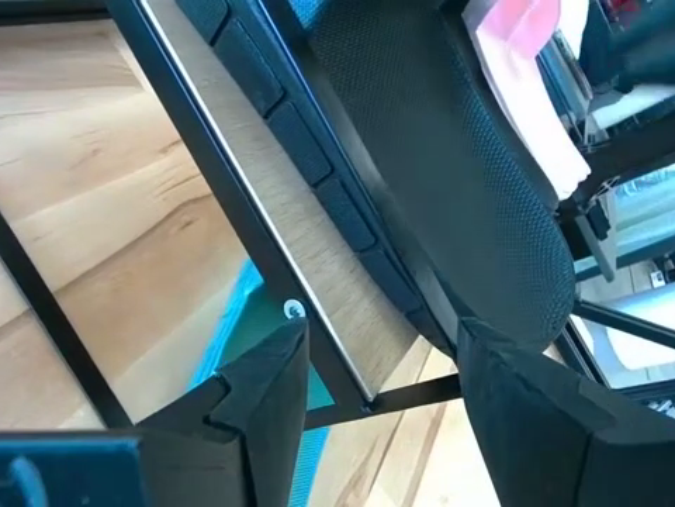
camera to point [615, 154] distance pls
Around 51.3 centimetres.
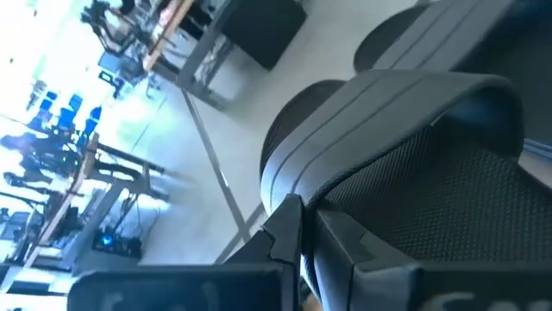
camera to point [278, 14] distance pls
Around 229.8 centimetres.
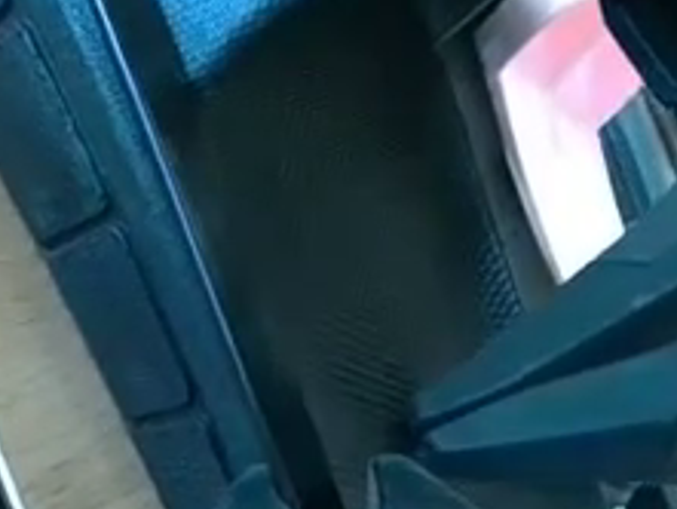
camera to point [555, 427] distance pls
Around 15.9 centimetres.
